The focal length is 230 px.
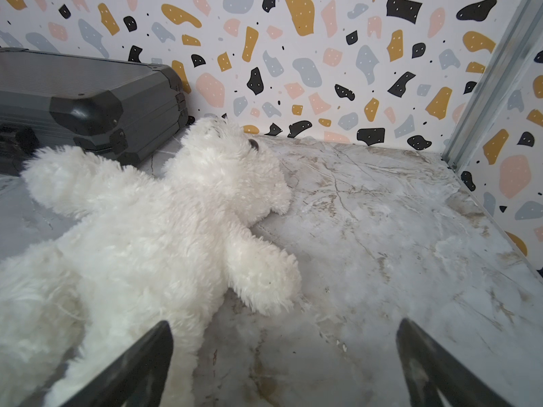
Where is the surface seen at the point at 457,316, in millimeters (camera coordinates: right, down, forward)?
(165, 94, 195)

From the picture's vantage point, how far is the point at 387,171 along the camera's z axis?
0.36m

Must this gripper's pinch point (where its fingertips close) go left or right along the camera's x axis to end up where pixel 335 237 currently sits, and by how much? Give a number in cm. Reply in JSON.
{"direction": "right", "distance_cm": 6.8}

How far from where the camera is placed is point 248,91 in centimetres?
44.9

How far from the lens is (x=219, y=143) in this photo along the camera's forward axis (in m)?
0.21

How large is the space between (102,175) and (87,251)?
6.1 cm

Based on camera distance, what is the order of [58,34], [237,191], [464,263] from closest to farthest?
[237,191]
[464,263]
[58,34]

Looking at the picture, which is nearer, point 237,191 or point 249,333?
point 249,333

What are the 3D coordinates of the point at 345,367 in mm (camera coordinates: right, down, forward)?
(55, 113, 167)

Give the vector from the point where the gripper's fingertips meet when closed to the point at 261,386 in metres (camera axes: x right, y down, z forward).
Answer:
(-0.011, 0.069, 0.065)

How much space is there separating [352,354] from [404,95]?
41.9cm

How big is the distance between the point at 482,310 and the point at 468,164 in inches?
12.95

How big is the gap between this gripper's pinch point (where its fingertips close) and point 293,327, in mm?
105

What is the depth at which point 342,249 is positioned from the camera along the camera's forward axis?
247 mm

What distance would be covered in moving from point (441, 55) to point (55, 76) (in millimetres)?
579

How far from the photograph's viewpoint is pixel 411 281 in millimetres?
219

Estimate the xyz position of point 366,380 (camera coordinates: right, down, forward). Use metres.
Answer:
(0.068, 0.119, 0.162)

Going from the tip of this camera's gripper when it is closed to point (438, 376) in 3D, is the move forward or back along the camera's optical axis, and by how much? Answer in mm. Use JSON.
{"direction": "back", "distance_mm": 27}

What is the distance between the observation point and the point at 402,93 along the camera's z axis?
0.41 m

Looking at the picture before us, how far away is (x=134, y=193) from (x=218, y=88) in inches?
13.56

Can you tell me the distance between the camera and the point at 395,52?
37.3cm

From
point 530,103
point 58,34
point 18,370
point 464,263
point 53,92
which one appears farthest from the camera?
point 58,34

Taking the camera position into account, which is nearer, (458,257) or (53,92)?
(458,257)

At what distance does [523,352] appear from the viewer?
0.17 meters

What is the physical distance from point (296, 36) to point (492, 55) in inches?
12.76

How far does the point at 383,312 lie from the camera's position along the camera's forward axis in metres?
0.20

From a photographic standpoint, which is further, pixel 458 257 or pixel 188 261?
pixel 458 257
